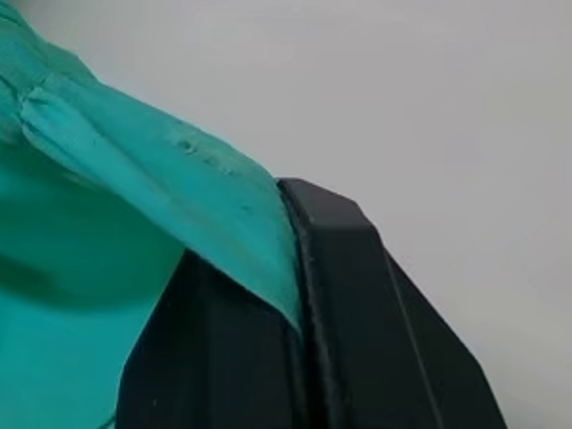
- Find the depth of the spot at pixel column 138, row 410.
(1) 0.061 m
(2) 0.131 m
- 1
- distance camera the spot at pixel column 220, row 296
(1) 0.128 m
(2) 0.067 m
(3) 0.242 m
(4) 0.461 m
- 2
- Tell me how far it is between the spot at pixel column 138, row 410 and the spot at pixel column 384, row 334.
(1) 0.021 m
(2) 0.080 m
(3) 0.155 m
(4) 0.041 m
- 1
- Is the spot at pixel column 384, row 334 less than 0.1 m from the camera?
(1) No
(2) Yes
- 2
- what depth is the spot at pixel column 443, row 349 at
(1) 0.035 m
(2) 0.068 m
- 2
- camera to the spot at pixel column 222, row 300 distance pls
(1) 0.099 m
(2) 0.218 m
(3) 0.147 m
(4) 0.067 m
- 4
